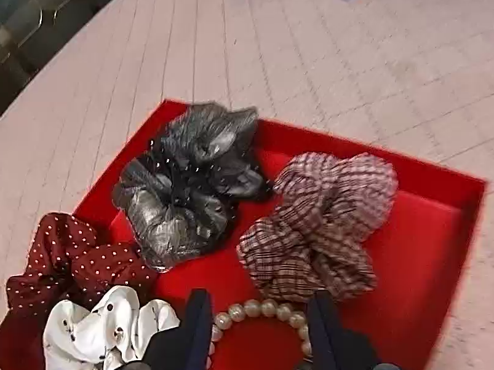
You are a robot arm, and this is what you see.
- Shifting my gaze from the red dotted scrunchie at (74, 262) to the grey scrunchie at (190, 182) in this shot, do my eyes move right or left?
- right
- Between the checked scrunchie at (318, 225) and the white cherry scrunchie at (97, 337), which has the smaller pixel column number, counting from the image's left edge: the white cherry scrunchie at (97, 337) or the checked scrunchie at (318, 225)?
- the white cherry scrunchie
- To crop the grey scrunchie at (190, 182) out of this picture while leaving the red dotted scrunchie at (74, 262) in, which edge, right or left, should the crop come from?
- right
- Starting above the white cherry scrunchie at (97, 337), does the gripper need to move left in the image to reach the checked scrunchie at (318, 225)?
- no
